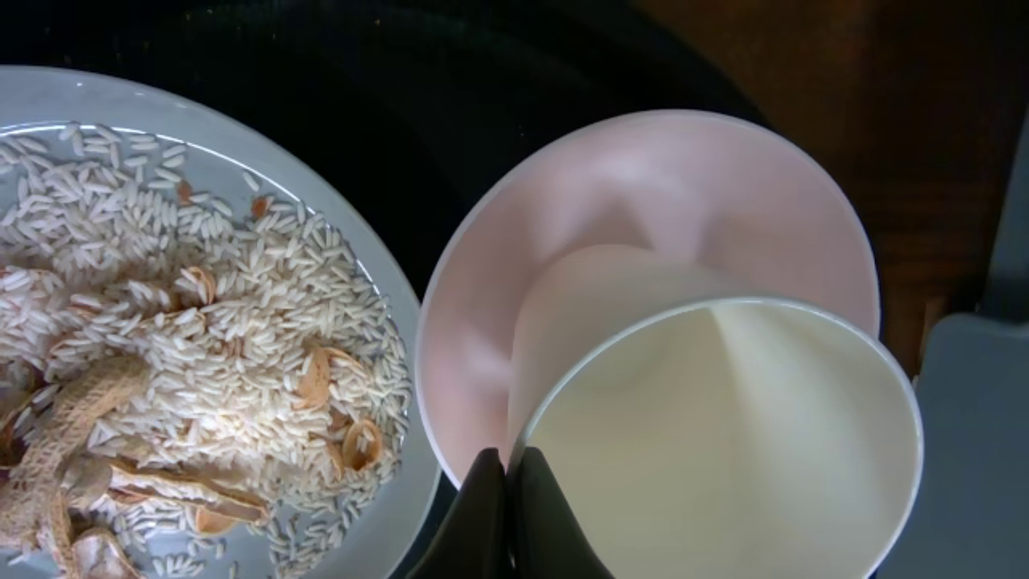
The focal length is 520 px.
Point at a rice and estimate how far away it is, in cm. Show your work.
Position in the image: (102, 240)
Edges: (120, 455), (247, 219)
Span in the image = √((247 − 120)² + (455 − 219)²) = 268 px
Real span ≈ 7.0 cm
Depth = focal length × real span / span in the image = 520 × 7.0 / 268 = 13.6 cm
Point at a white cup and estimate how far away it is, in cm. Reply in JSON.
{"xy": [713, 407], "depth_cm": 14.4}
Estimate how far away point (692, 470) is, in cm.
13.7
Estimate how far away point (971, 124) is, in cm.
17.8
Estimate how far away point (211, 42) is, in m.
0.141
